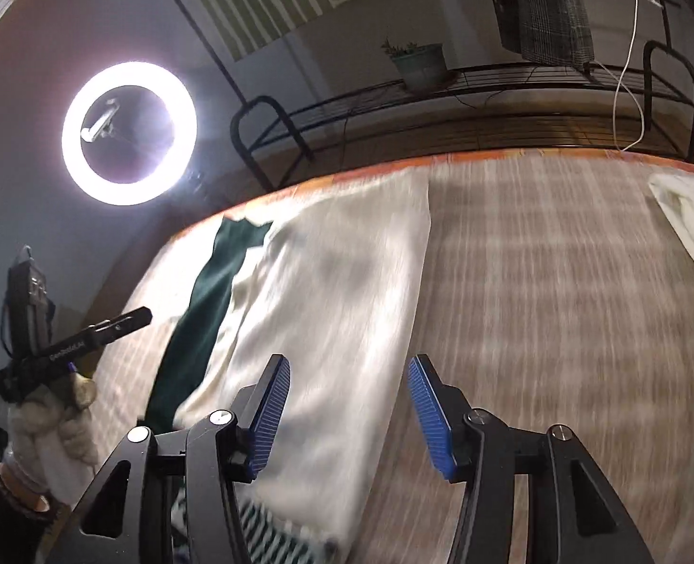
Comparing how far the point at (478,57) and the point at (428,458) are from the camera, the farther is the point at (478,57).
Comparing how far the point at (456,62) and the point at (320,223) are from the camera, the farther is the point at (456,62).
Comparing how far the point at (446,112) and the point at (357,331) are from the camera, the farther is the point at (446,112).
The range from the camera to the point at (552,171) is 19.3 centimetres.
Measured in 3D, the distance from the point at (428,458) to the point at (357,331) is 9.2 centimetres.
